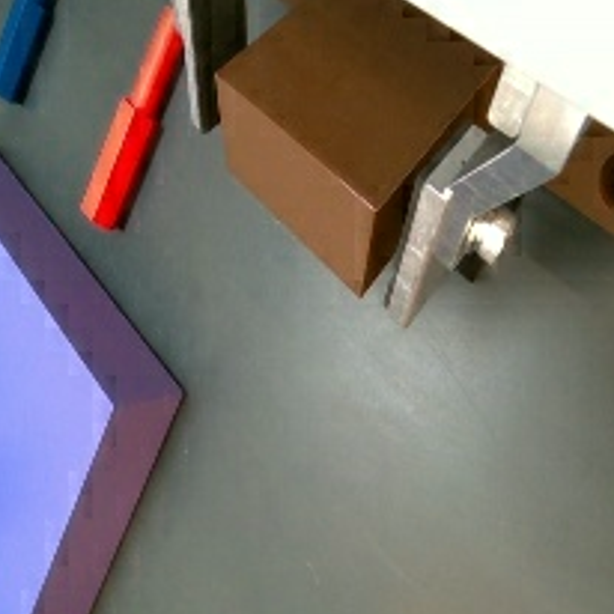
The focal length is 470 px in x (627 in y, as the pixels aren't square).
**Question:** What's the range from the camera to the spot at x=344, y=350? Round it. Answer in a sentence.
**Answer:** Its depth is about 22 cm.

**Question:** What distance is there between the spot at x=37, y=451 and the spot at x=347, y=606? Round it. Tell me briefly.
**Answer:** Roughly 16 cm in a straight line.

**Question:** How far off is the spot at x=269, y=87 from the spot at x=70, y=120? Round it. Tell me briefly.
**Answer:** About 22 cm apart.

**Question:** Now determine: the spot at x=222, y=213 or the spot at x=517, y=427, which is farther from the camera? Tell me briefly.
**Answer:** Probably the spot at x=222, y=213.

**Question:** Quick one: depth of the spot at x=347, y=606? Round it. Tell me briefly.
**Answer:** Maybe 21 cm.

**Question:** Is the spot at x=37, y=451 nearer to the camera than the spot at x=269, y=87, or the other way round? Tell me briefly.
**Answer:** the spot at x=269, y=87

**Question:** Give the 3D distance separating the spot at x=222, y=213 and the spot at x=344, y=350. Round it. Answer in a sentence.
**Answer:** My estimate is 9 cm.

